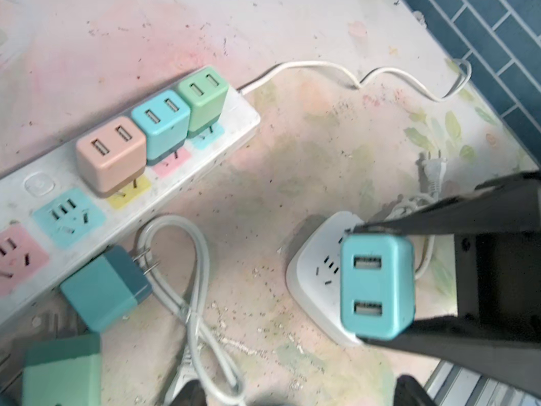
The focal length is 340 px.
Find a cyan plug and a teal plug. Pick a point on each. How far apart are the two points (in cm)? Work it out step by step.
Cyan plug: pixel (378, 257), depth ≈ 14.8 cm
Teal plug: pixel (107, 287), depth ≈ 24.7 cm
Gap across the image ≈ 17.4 cm
Depth gap = 24.7 - 14.8 = 9.9 cm
Distance = √(gap across the image² + depth gap²) = √(17.4² + 9.9²) = 20.0 cm
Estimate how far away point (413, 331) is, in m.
0.157
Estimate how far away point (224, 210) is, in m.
0.332
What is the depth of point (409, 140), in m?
0.482
